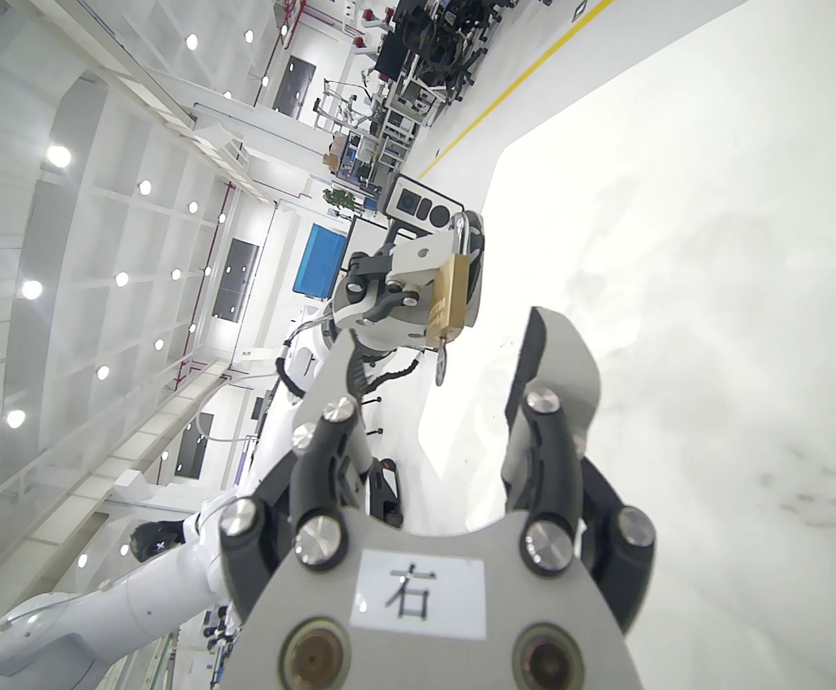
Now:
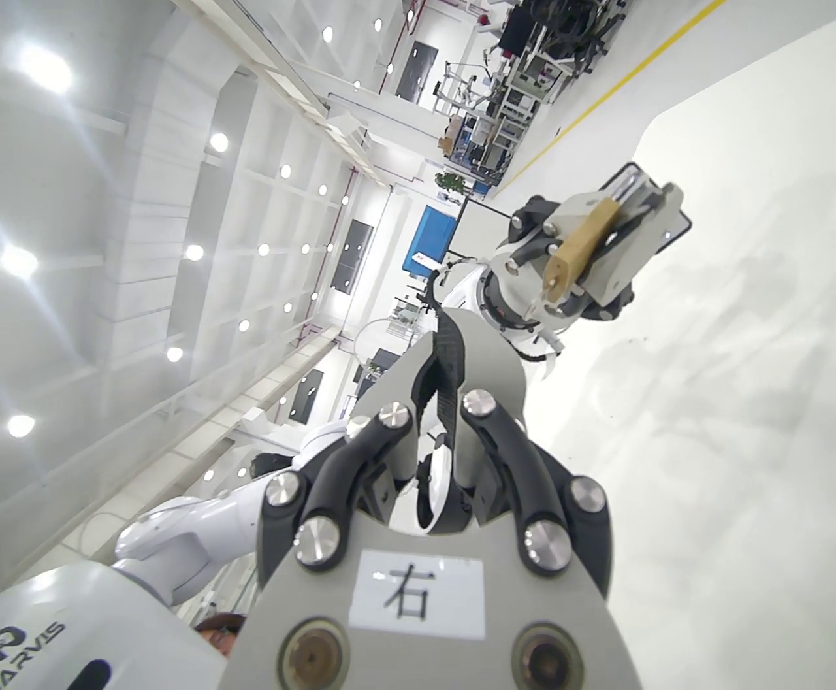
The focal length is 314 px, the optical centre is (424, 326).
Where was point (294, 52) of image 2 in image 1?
[152, 59]
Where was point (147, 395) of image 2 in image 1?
out of view
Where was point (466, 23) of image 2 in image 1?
[342, 42]
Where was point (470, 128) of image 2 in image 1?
[355, 146]
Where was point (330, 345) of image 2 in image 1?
[219, 382]
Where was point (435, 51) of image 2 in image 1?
[313, 67]
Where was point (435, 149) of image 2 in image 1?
[320, 166]
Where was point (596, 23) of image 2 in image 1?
[463, 55]
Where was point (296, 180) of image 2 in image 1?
[158, 197]
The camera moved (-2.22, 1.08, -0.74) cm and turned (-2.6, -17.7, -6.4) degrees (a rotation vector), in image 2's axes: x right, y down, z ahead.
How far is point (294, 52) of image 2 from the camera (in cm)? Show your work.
Match in image 1: (152, 59)
Lens distortion: too large to triangulate
Depth ≈ 355.6 cm
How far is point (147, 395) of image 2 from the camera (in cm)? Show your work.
Match in image 1: out of view, so can't triangulate
Depth ≈ 338.4 cm
